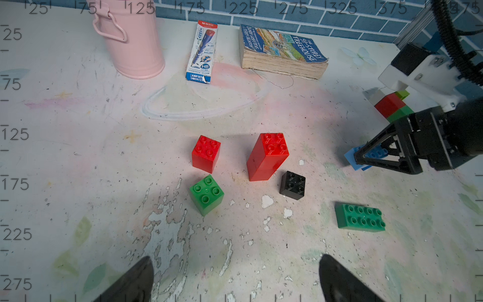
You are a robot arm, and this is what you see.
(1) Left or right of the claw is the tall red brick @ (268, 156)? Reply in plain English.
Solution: The tall red brick @ (268, 156)? right.
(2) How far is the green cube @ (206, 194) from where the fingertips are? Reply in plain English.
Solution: About 12.2 centimetres.
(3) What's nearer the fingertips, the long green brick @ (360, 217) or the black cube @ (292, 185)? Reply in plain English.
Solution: the black cube
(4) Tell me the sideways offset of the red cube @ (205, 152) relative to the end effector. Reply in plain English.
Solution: 4.3 centimetres to the left, more or less.
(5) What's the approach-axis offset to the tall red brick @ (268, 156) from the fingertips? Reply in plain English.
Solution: 12.9 centimetres along the approach axis.
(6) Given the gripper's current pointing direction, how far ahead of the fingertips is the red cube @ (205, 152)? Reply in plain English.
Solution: Close to 15.4 centimetres.
